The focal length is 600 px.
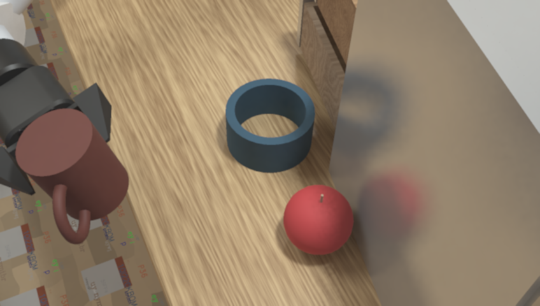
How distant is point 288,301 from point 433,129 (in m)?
0.244

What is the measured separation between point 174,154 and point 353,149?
0.687ft

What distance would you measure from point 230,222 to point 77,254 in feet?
2.831

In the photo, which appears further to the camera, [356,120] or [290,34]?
[290,34]

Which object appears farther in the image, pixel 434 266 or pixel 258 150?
pixel 258 150

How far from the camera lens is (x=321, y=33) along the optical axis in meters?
0.667

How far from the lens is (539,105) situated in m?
0.290

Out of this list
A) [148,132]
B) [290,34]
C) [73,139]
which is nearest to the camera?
[73,139]

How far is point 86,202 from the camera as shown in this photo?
51.6 centimetres

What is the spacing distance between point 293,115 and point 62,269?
2.839 ft

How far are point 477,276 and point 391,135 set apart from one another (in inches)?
5.21

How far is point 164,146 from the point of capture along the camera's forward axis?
66.5cm

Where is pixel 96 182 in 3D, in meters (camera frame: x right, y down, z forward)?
(-0.146, 0.025, 0.507)

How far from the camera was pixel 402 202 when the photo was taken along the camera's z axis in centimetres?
46.0

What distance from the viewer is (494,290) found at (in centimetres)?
34.6

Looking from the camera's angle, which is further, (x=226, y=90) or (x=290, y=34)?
(x=290, y=34)

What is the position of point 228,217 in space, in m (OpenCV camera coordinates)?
(-0.042, 0.065, 0.611)

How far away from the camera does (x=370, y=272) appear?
57.0 centimetres

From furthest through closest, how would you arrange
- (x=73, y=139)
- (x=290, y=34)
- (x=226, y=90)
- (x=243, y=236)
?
1. (x=290, y=34)
2. (x=226, y=90)
3. (x=243, y=236)
4. (x=73, y=139)

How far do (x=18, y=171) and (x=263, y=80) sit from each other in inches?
10.75

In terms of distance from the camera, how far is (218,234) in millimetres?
597

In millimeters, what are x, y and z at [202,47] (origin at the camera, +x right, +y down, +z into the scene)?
(-87, -135, 768)

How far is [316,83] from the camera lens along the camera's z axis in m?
0.710
